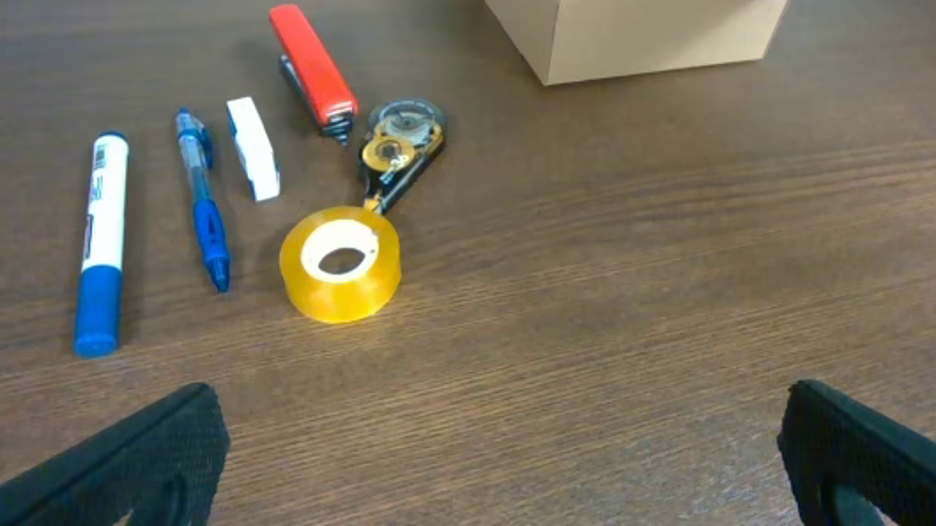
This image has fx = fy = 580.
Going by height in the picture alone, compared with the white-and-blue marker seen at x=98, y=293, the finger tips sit lower.
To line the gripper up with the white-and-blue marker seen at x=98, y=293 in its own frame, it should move 17.5 cm left and 6.7 cm down.
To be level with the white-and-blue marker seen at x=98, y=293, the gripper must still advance 13.0 cm.
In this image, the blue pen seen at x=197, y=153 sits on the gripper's left.
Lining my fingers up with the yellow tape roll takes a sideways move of 7.5 cm left.
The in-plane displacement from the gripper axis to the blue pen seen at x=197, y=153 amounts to 17.1 cm left and 3.8 cm down.
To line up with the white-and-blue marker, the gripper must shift left.
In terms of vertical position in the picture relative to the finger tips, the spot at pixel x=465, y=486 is further down.
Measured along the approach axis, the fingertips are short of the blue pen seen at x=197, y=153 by 22.3 cm.
